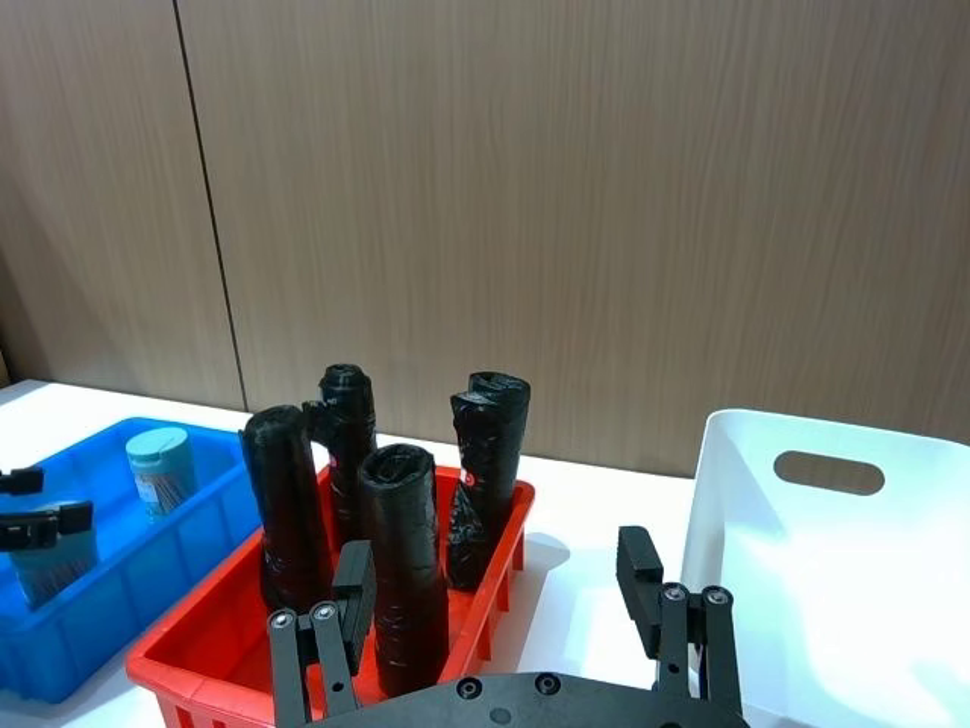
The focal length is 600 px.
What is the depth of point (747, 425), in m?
0.492
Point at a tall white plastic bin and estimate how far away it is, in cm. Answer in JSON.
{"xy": [851, 584], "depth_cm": 46.5}
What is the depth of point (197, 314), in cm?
73.9
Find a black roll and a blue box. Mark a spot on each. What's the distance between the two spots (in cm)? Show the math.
Black roll: at (294, 575), depth ≈ 39.7 cm
Blue box: at (149, 564), depth ≈ 42.5 cm
Gap in the image plane ≈ 11.4 cm
Depth gap = 42.5 - 39.7 = 2.8 cm
Total distance = √(gap in the image plane² + depth gap²) = √(11.4² + 2.8²) = 11.7 cm
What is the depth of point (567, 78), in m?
0.517
